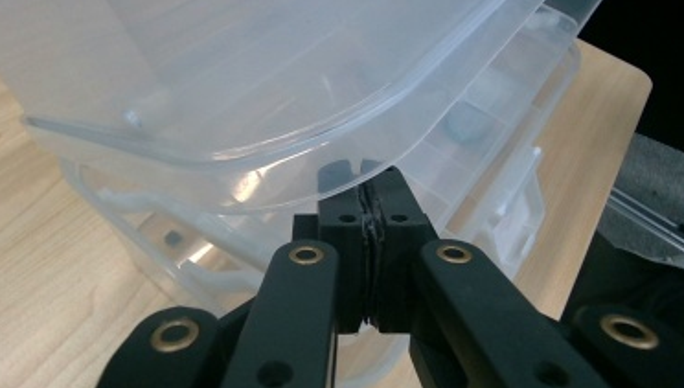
Looking through the camera, the box located at (464, 124) is about 385mm away.
Relative to the camera, the point at (50, 258) sits at a depth of 253mm.
Between the point at (673, 230) and the point at (488, 251), the more distant from the lens is the point at (673, 230).
Along the camera's viewing axis, the point at (449, 291) is 66mm out.
The point at (624, 267) appears at a camera distance of 411mm.
From where the picture was taken, the point at (569, 227) is about 343mm away.
The point at (651, 262) appears at a camera distance of 411mm.
A straight line from the box located at (464, 124) to the point at (488, 251) would be 192mm long.
